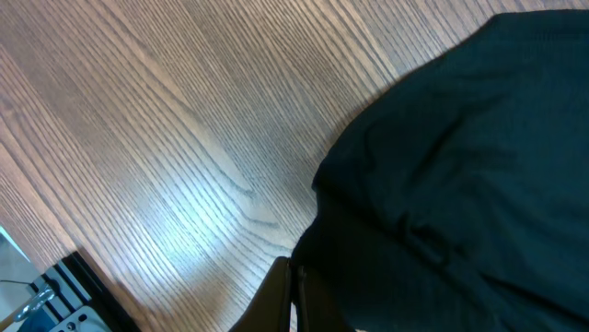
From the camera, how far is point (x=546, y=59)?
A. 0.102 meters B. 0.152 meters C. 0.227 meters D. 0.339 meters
C.
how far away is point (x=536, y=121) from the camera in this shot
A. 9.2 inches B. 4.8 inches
A.
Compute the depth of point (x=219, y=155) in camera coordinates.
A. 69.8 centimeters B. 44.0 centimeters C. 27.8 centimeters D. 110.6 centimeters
C.
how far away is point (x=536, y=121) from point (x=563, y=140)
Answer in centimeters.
2.5 centimeters.
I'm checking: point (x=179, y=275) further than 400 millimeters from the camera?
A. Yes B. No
B.
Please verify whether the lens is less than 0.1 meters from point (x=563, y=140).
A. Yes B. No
B.
